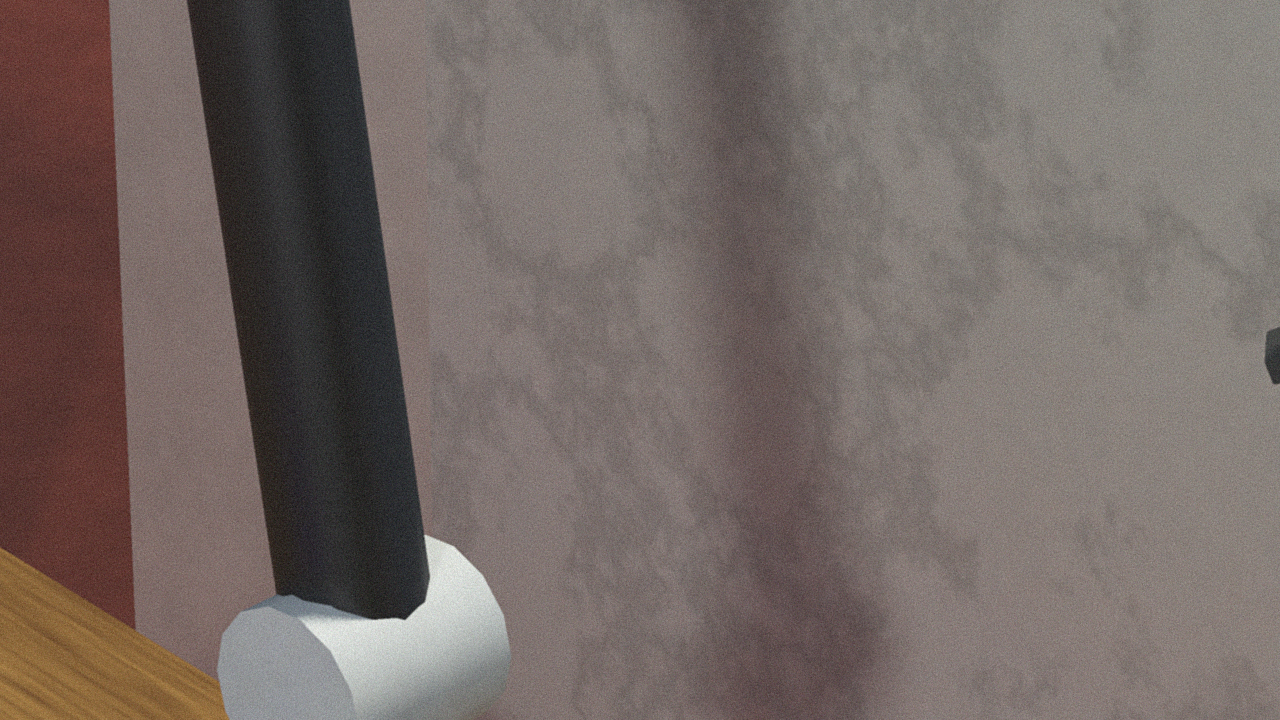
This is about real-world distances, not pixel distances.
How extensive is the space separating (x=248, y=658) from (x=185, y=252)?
54.27 inches

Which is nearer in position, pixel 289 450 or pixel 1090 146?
pixel 289 450

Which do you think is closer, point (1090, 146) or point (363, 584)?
point (363, 584)

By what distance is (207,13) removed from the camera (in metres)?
1.284

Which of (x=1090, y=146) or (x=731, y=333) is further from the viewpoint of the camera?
(x=731, y=333)

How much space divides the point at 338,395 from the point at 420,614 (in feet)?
0.224

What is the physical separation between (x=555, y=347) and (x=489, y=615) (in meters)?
0.541

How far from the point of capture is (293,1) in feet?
4.194

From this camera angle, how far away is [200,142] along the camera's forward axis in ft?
8.743

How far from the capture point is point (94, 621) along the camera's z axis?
5.748 feet

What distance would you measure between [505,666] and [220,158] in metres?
0.164

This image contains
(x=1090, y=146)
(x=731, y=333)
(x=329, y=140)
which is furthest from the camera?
(x=731, y=333)

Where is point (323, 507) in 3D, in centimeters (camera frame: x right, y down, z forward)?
(-8.3, 3.9, 132.0)

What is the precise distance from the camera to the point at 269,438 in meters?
1.321

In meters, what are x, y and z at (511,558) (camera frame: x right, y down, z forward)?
(-0.050, 0.077, 1.949)

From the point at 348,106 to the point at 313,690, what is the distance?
0.156 metres

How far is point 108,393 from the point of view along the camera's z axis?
12.040 ft

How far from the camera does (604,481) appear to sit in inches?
74.35

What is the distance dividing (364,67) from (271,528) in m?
1.212

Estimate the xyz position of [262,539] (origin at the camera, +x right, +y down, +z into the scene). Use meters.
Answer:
(-0.204, 0.097, 2.725)

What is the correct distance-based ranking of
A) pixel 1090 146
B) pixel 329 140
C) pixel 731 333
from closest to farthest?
pixel 329 140 → pixel 1090 146 → pixel 731 333

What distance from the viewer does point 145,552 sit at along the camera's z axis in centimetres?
282.4

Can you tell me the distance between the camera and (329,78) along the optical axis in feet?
4.227
